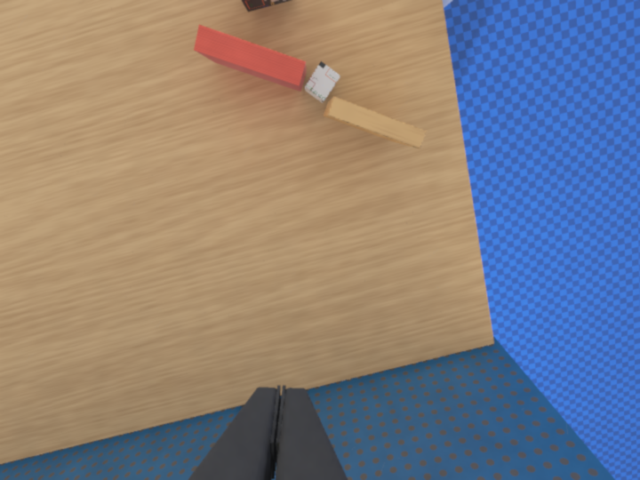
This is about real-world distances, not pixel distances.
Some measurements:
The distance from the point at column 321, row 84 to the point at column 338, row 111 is 78 mm.
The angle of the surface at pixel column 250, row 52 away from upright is 90°.
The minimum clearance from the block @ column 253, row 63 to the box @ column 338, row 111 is 39 mm.
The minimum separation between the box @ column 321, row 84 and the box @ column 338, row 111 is 5 mm.
